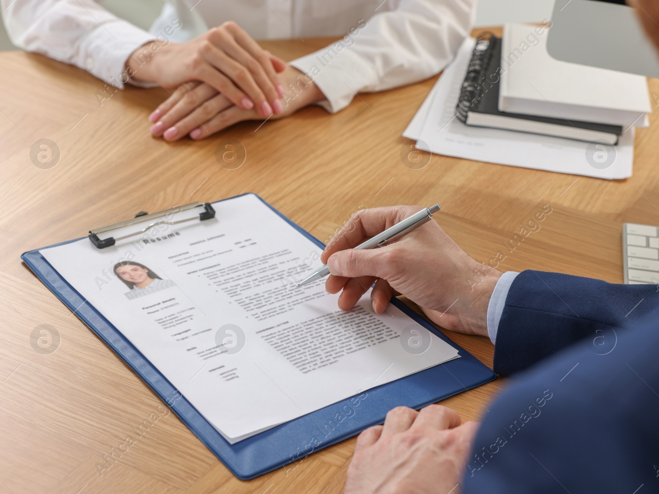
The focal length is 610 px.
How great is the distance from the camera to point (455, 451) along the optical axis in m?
0.62

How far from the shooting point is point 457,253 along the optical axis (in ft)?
2.79

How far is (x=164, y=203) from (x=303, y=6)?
2.98 ft

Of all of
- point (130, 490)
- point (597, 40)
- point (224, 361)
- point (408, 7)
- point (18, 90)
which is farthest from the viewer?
point (408, 7)

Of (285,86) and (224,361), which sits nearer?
(224,361)

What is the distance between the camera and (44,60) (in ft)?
4.69

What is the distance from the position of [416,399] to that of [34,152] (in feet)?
2.69

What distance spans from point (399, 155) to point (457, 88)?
348 mm

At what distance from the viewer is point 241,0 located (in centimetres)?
167

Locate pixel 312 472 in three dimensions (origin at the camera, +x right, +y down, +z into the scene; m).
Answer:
(-0.02, 0.23, 0.62)

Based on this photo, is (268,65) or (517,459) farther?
(268,65)

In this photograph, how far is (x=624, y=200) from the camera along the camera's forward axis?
1137mm

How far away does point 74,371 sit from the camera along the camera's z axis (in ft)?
2.27

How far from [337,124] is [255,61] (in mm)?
215

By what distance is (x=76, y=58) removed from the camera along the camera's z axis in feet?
4.58

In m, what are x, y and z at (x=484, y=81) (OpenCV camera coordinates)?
(0.35, -0.37, 1.37)

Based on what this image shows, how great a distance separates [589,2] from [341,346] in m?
0.78

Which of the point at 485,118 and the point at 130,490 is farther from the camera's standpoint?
the point at 485,118

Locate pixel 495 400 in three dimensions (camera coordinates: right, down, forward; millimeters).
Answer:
(119, 111, 442)

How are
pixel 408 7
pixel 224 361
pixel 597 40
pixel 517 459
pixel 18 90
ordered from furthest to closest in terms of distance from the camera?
pixel 408 7 → pixel 18 90 → pixel 597 40 → pixel 224 361 → pixel 517 459

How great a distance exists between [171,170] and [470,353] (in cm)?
62

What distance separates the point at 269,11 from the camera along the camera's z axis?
1.69 meters

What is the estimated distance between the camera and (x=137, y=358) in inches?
27.8
